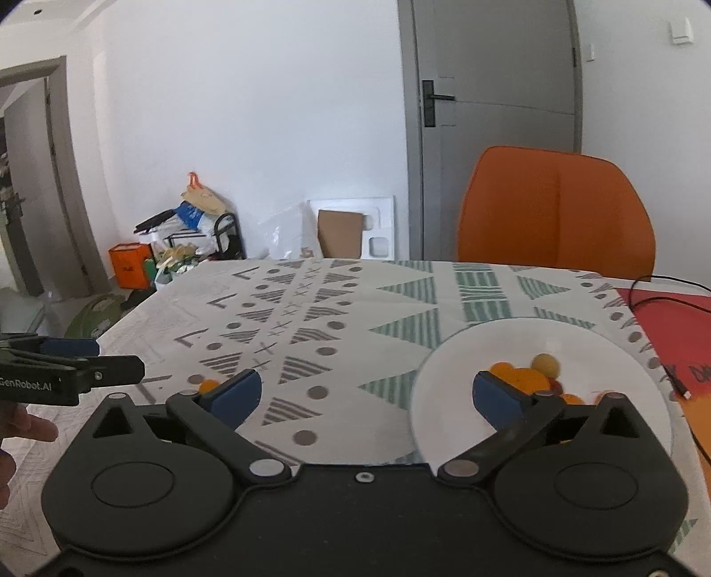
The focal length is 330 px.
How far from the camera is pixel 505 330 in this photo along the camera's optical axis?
272 mm

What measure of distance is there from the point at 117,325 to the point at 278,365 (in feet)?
0.953

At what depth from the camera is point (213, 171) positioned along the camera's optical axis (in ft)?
5.598

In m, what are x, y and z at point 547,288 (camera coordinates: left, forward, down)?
(-0.236, 0.386, -0.006)

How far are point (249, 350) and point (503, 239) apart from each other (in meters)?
0.520

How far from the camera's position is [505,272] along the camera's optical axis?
1.418ft

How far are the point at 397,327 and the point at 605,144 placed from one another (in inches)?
53.96

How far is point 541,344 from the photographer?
10.31 inches

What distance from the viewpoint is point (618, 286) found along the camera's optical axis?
0.390 meters

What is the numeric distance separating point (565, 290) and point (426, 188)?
1274 mm

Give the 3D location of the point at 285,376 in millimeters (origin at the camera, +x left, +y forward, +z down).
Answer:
(72, 289, 76)

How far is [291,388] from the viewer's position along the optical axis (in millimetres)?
278

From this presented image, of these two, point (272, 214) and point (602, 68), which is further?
point (272, 214)

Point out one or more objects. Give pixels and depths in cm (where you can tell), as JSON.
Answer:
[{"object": "white plate", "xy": [467, 400]}, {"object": "orange chair", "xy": [556, 213], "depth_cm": 62.8}, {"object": "black cable", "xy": [667, 299]}, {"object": "small tan fruit", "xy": [545, 363], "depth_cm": 24.0}, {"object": "red mat", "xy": [667, 337]}]

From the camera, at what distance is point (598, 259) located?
599 millimetres

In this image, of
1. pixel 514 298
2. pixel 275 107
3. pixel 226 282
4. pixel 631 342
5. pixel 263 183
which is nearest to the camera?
pixel 631 342

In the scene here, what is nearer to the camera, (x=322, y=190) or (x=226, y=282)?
(x=226, y=282)

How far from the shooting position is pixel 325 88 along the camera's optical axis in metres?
1.392
